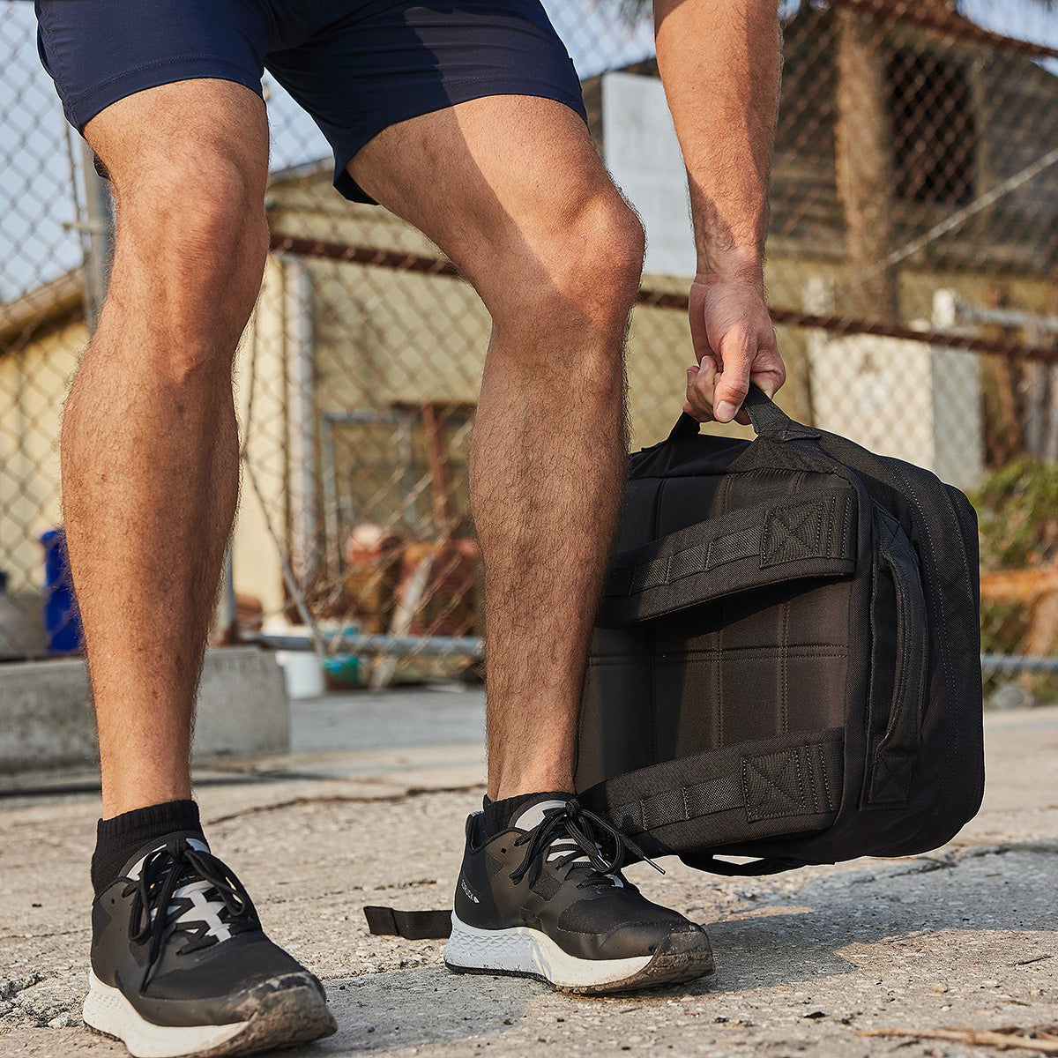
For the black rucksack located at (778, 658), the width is 0.3 m.
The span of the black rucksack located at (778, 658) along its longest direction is 0.5 m.
